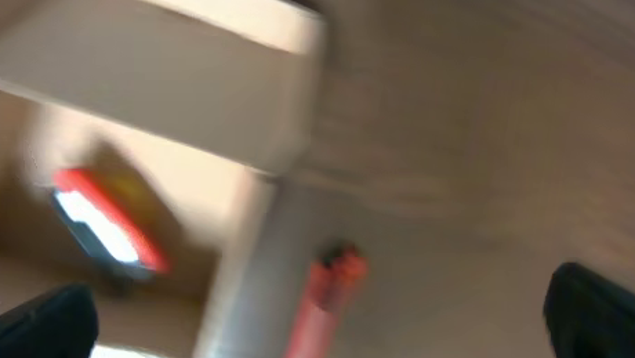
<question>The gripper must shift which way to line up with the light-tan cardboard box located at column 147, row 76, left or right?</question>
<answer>Left!</answer>
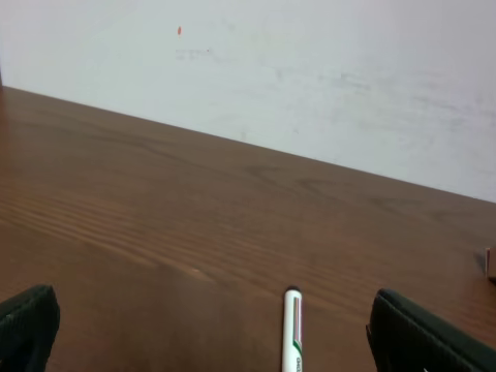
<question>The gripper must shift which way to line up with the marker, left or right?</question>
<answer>Right!</answer>
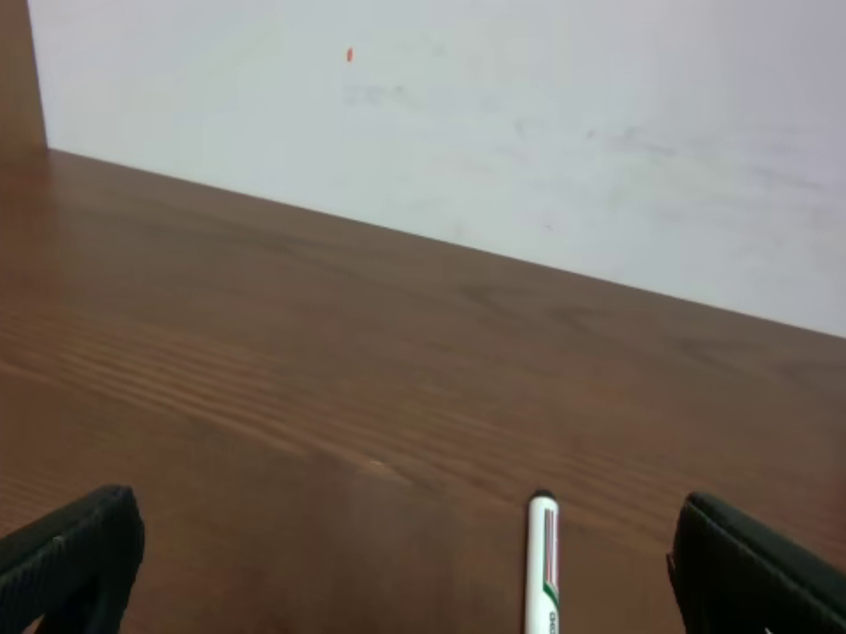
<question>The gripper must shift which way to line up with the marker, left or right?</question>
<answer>Right!</answer>
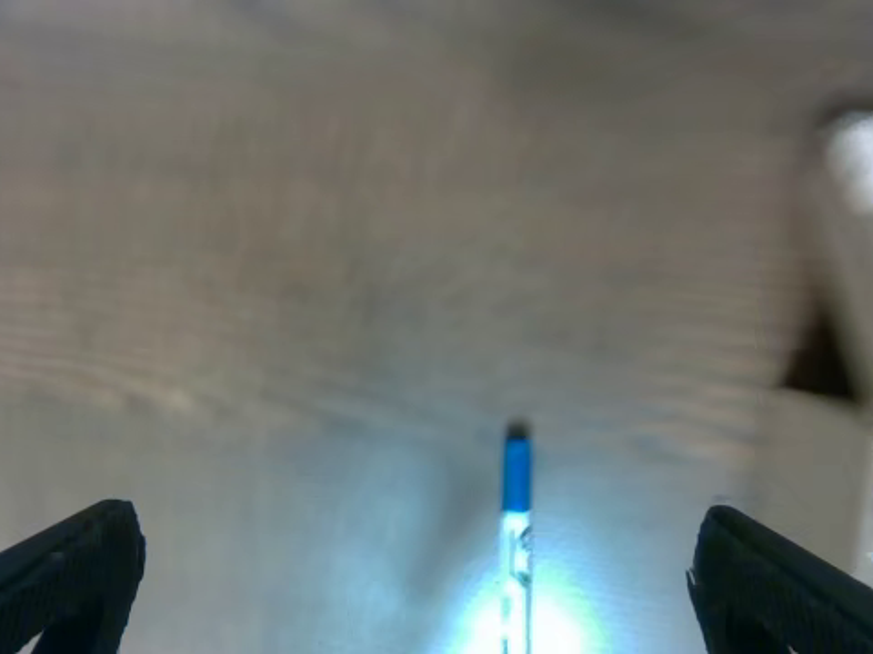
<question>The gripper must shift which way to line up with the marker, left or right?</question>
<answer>Right!</answer>
